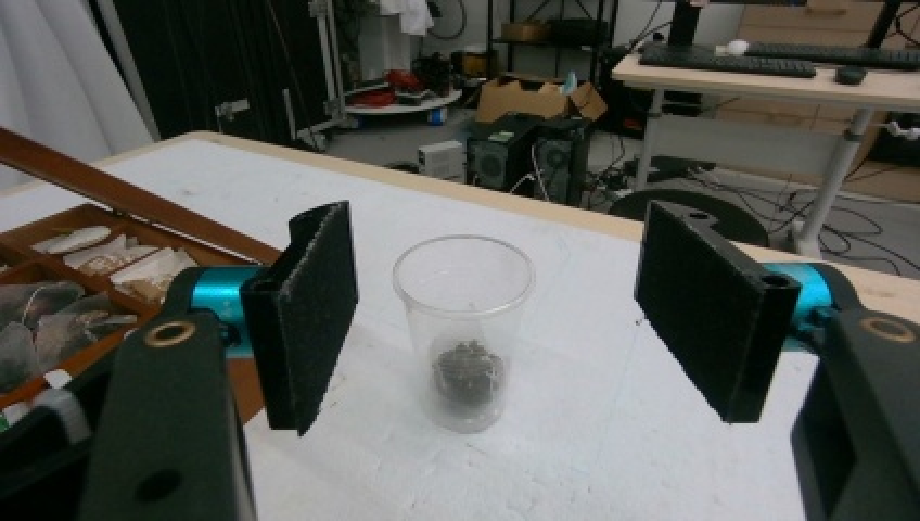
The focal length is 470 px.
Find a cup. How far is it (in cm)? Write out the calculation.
Pixel: (461, 274)
Edge pixels: (463, 235), (463, 430)
Size in the image = 430 - 235 = 195 px
True size ≈ 10.7 cm
Distance = focal length * true size / size in the image = 470 * 10.7 / 195 = 25.8 cm
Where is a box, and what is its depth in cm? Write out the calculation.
Pixel: (526, 94)
Edge pixels: (480, 99), (599, 96)
Size in the image = sqrt((599 - 480)^2 + (99 - 96)^2) = 119 px
True size ≈ 69.2 cm
Distance = focal length * true size / size in the image = 470 * 69.2 / 119 = 273.3 cm
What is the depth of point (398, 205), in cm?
50.2
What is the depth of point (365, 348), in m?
0.322
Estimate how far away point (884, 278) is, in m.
0.416
